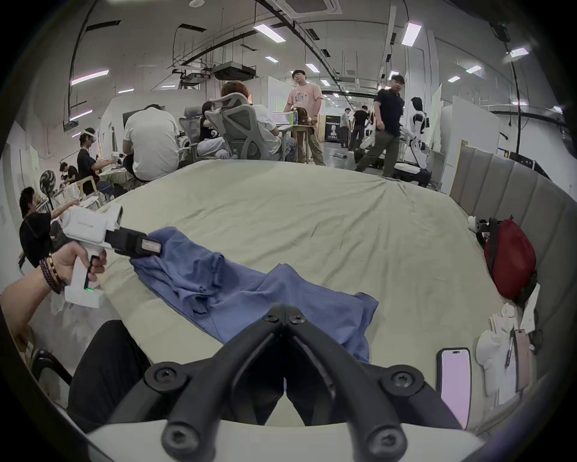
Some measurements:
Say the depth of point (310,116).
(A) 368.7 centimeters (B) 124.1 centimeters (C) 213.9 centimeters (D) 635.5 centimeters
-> (C) 213.9 centimeters
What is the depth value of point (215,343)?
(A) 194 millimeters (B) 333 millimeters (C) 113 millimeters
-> (A) 194 millimeters
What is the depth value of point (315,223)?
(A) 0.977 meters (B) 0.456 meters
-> (B) 0.456 meters
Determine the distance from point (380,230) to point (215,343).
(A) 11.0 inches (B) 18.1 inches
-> (B) 18.1 inches
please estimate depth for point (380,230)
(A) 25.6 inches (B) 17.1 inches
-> (B) 17.1 inches
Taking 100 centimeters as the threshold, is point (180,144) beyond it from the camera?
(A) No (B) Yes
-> (B) Yes
